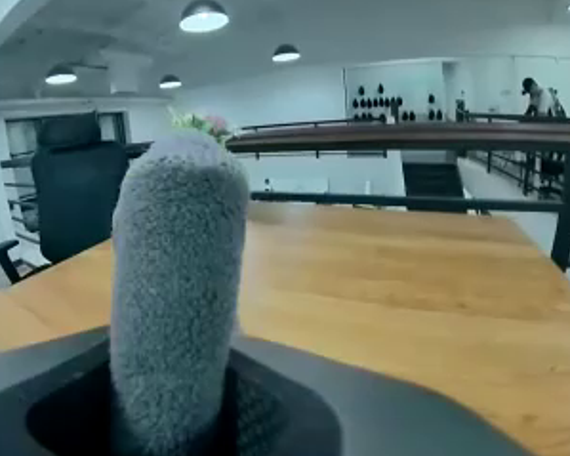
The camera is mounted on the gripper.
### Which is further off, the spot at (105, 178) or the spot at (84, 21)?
The spot at (84, 21)

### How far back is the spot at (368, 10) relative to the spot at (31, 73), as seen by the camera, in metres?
1.25 meters

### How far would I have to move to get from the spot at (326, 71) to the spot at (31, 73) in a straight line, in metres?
5.39 meters

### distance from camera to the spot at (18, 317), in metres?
0.34 meters

